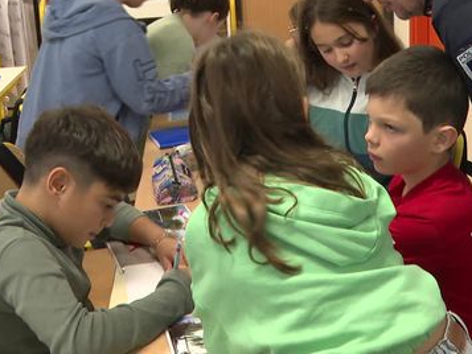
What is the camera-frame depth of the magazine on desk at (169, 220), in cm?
197.8
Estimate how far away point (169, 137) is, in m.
2.654
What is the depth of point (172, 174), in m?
2.127
